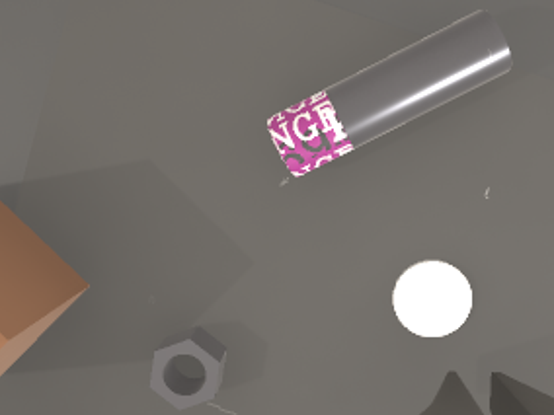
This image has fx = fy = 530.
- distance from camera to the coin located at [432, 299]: 16cm
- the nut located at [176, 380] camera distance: 17cm
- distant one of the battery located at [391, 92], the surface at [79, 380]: The surface at [79, 380]
